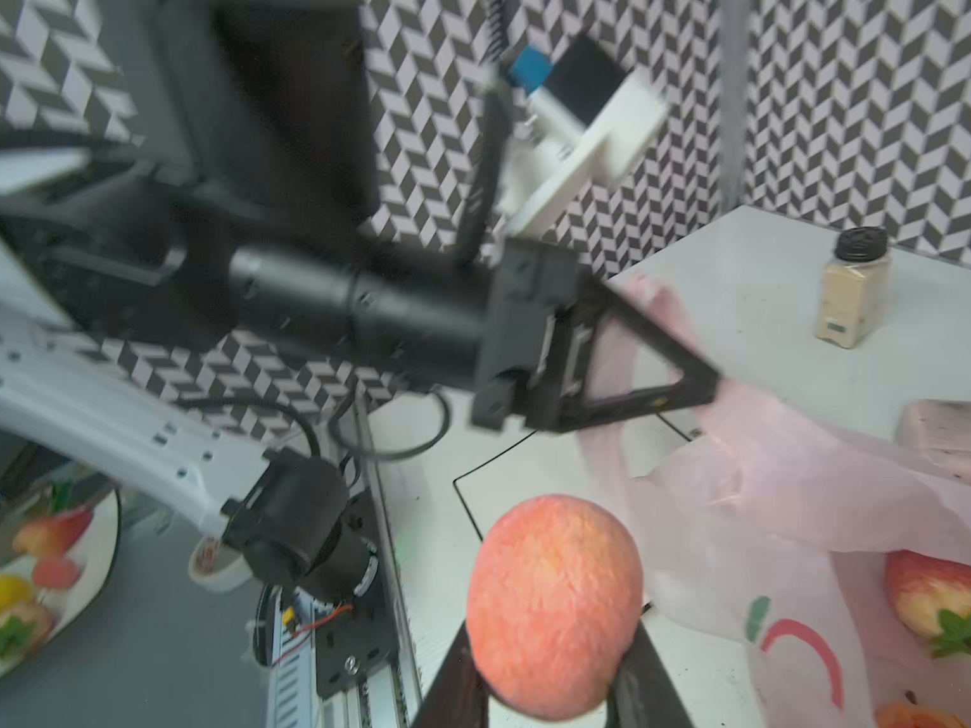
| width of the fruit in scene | 0.030 metres |
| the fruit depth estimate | 0.070 metres |
